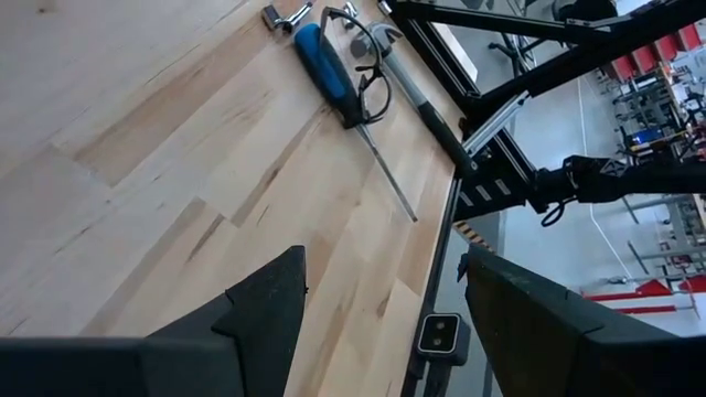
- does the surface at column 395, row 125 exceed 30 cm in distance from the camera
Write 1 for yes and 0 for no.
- 1
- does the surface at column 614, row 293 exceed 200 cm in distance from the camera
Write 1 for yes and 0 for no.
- 1
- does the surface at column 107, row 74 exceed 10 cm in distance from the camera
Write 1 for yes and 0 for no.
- 1
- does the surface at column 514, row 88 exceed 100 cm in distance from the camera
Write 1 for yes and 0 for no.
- 0
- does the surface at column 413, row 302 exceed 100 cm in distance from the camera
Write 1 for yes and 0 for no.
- 0
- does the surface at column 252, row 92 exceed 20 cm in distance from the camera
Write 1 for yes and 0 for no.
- 1
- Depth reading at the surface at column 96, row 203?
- 23.0 cm
